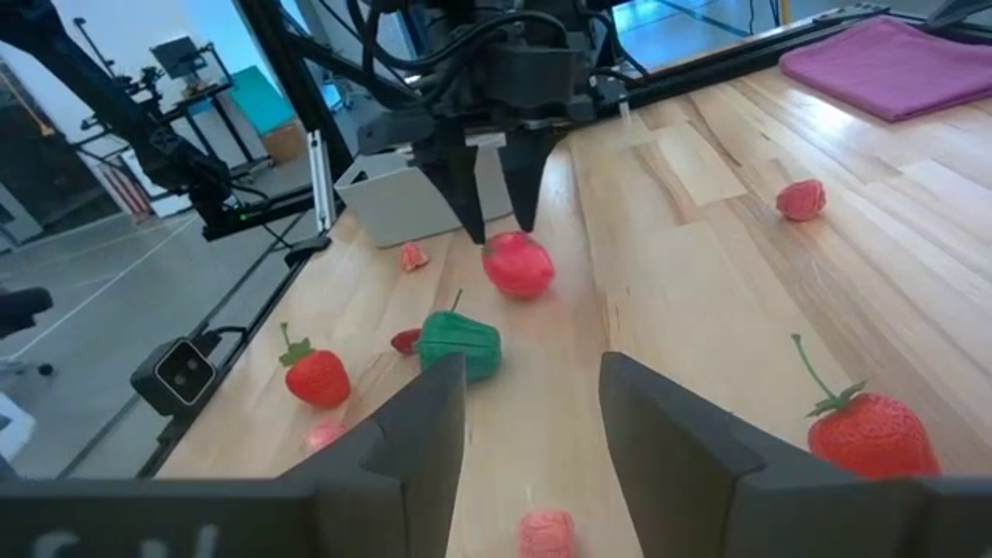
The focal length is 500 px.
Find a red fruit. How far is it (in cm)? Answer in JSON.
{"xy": [518, 265], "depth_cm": 37.3}
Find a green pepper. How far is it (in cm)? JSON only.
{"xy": [453, 334], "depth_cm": 31.6}
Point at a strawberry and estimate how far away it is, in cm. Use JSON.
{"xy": [318, 385], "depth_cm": 35.0}
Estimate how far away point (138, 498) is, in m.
0.034
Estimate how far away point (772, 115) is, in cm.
51.4
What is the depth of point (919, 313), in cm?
26.0
